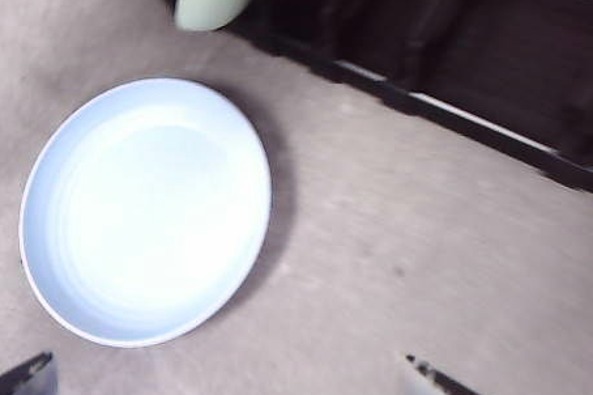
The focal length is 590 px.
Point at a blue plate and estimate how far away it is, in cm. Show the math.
Location: (145, 211)
Edges: (83, 336), (207, 88)
Apparent span = √((207 - 83)² + (336 - 88)²) = 277 px
True span ≈ 19.7 cm
Depth = focal length · true span / apparent span = 590 · 19.7 / 277 = 42.0 cm
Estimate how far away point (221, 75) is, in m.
0.454
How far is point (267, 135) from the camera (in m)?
0.431
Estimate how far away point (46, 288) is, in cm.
43.2
